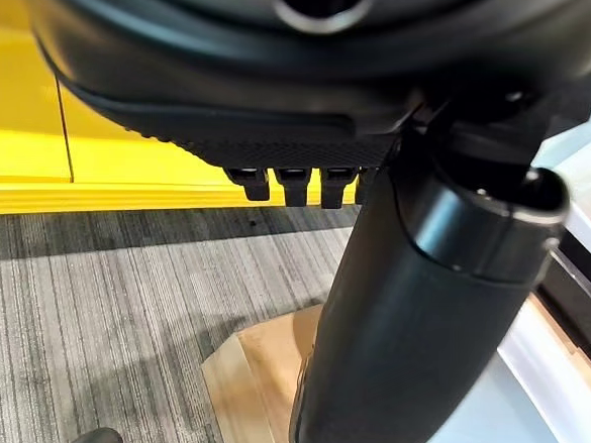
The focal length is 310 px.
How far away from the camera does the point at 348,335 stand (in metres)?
0.089

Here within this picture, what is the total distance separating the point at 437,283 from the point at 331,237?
0.809 metres

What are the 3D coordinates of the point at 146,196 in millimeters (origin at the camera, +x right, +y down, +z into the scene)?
(-213, -36, 458)

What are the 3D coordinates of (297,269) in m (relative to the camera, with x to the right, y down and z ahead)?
(0.006, 0.122, 0.763)

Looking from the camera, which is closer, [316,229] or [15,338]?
[15,338]

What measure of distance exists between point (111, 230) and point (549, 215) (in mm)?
720

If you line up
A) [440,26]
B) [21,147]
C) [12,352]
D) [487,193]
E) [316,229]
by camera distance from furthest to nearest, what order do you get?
[316,229] > [12,352] > [21,147] > [487,193] > [440,26]

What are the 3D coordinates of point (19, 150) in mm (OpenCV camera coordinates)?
(-341, -87, 402)

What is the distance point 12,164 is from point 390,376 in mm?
487

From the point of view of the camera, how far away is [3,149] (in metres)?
0.393

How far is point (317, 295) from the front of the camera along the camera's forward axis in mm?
743

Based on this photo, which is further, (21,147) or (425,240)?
(21,147)

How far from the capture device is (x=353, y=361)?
0.090 m

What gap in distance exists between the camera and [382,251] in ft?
0.256

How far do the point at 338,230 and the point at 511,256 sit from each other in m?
0.843

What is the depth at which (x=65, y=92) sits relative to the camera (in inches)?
18.99

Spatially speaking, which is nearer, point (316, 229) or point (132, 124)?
point (132, 124)

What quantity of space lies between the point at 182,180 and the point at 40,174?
0.165 metres

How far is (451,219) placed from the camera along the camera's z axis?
6.5cm

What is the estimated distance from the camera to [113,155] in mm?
460

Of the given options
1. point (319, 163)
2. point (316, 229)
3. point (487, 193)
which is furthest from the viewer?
point (316, 229)

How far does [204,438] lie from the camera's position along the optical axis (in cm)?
48.9

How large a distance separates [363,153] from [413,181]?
0.016 meters
